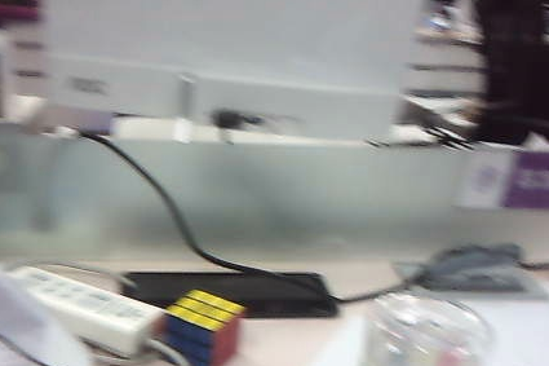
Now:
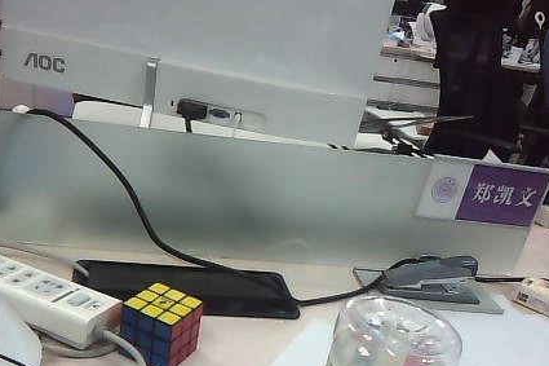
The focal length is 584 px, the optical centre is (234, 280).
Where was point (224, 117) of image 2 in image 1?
[259, 123]
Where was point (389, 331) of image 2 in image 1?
[420, 328]
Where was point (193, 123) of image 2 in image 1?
[229, 132]
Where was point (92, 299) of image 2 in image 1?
[137, 310]
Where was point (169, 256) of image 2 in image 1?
[210, 264]
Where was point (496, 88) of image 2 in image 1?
[541, 67]
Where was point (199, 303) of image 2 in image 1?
[239, 307]
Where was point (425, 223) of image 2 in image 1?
[466, 213]
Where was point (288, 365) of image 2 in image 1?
[331, 364]
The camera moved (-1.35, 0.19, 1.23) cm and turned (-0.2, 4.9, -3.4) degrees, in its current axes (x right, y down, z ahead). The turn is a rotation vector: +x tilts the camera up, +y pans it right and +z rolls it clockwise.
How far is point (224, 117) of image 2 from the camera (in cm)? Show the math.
Same point in image 1: (259, 123)
Lens distortion: small
With the camera's turn undone = (259, 123) rotated by (0.2, -4.9, 3.4) degrees = (218, 121)
Disparity in x = 218 - 224 = -6 px, too small to triangulate
Depth ≈ 84.9 cm
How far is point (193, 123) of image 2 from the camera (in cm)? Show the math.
Same point in image 1: (229, 132)
Lens distortion: small
With the camera's turn undone = (229, 132) rotated by (0.2, -4.9, 3.4) degrees = (188, 128)
Disparity in x = 188 - 193 = -5 px, too small to triangulate
Depth ≈ 84.2 cm
